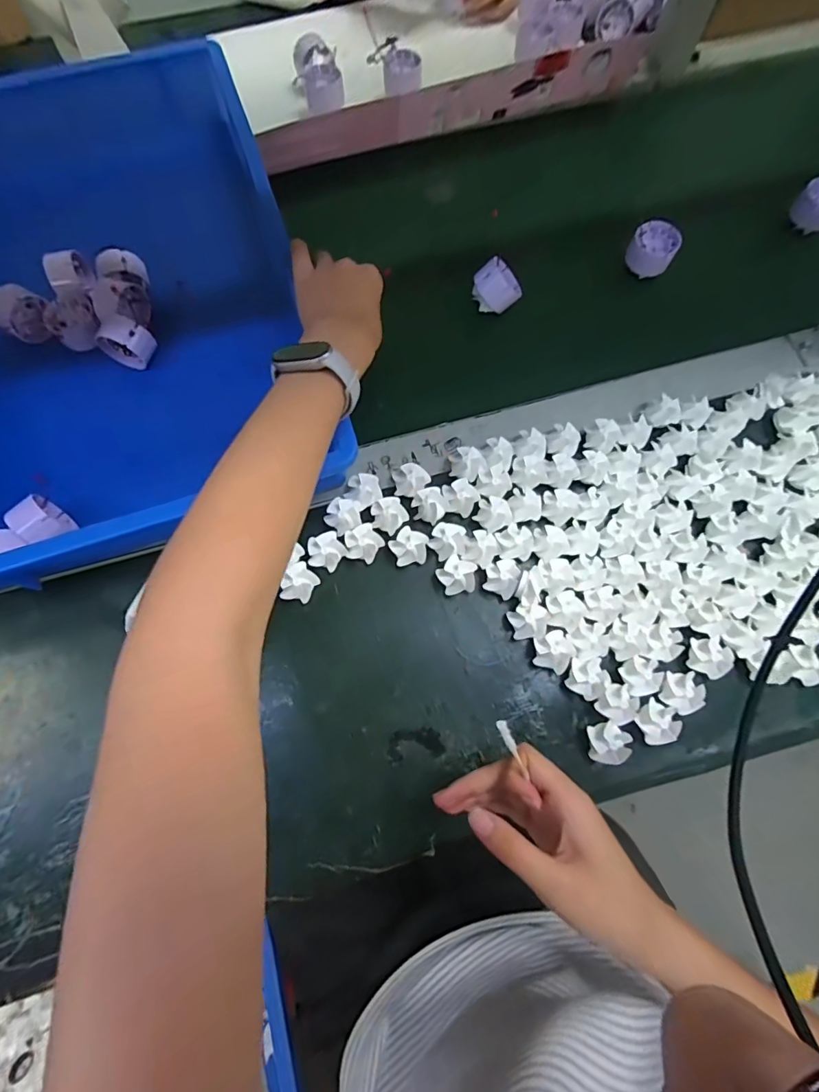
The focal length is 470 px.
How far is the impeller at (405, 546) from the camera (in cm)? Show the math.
Opposite edges: (407, 525), (407, 565)
Physical size ≈ 3.6 cm
Size in pixels = 565 - 525 = 40 px
Distance = focal length × physical size / size in pixels = 470 × 3.6 / 40 = 42.3 cm
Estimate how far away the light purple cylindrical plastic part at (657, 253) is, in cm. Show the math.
Opposite edges: (669, 222), (634, 276)
Physical size ≈ 6.8 cm
Size in pixels = √((669 - 634)² + (276 - 222)²) = 64 px
Distance = focal length × physical size / size in pixels = 470 × 6.8 / 64 = 49.9 cm
